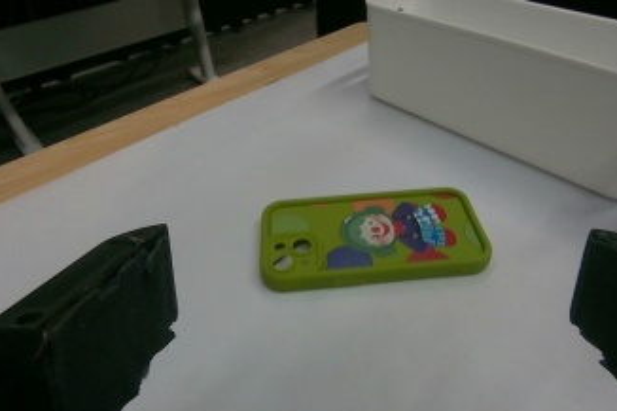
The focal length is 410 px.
From end to end, how long is the phone case at (394, 235)? (Unit: mm) A rough figure will do. Answer: 148
